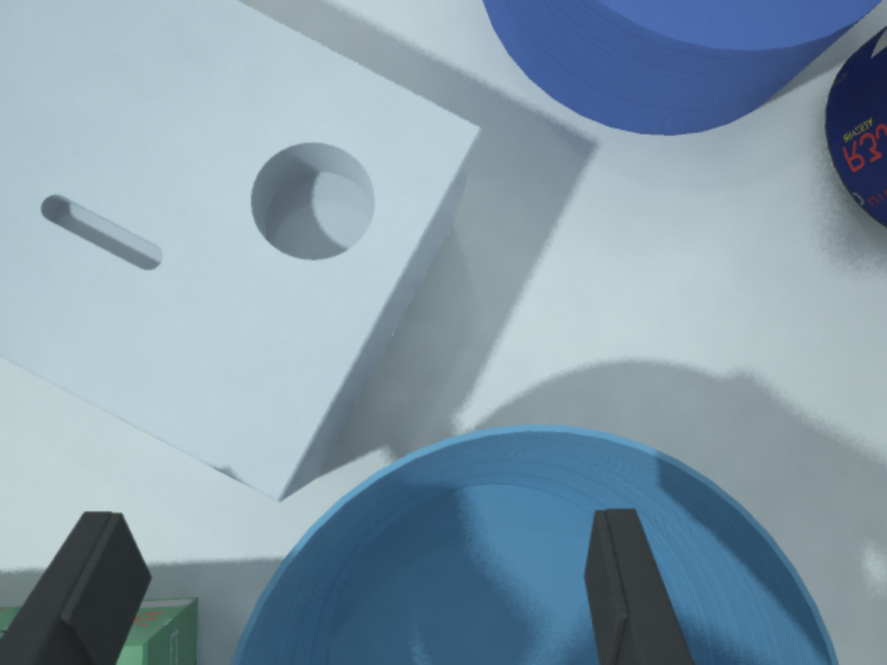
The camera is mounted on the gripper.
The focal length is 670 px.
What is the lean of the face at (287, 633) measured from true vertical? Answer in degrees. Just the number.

16

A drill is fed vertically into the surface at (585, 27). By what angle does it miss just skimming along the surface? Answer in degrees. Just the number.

0

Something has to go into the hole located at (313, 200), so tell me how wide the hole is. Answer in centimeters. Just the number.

2.4

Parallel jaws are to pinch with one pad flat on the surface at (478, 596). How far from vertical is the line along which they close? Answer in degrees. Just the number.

0

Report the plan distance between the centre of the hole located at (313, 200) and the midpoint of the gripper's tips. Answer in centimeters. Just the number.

6.5

